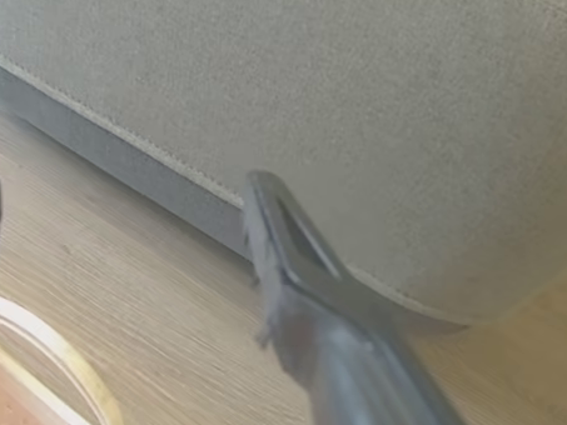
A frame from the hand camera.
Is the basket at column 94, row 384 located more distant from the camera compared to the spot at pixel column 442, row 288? No
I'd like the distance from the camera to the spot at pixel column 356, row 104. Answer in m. Its depth is about 0.404 meters.
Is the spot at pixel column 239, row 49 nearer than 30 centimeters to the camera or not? No
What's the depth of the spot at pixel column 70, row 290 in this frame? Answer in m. 0.504 meters or so.
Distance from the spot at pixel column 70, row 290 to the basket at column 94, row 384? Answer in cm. I get 23.6 centimeters.
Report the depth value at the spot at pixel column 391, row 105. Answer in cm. I'd say 39.9 centimeters.
